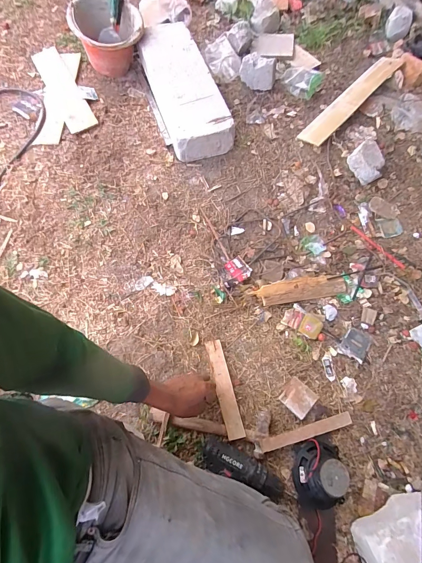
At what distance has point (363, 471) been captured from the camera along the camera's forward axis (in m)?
0.68

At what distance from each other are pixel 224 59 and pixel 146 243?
30.98 inches

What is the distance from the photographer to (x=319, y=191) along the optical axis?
39.15 inches

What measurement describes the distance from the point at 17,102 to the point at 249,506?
4.768 feet

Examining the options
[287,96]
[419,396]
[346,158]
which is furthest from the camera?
[287,96]

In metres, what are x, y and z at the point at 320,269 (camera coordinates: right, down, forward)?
(0.322, -0.035, 0.903)

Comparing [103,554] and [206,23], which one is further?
[206,23]

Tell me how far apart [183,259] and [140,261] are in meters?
0.13

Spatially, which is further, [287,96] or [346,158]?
[287,96]

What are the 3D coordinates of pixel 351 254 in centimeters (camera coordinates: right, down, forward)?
(42.4, -8.2, 92.2)

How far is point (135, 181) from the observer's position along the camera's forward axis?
0.99m

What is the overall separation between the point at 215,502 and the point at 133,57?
143.6 centimetres

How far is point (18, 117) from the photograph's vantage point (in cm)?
111.6

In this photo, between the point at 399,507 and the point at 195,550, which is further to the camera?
the point at 399,507

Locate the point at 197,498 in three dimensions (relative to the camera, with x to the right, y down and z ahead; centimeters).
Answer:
(-2.0, 33.3, 46.7)

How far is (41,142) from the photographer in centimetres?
106.8

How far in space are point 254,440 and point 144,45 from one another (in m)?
1.32

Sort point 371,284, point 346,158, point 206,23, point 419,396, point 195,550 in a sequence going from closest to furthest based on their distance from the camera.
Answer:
point 195,550, point 419,396, point 371,284, point 346,158, point 206,23

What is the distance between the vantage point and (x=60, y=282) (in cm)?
87.6

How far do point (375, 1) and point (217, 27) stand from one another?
62.7 centimetres

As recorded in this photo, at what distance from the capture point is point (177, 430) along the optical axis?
696mm

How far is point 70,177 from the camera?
1009mm

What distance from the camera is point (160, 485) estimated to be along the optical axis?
46.5cm
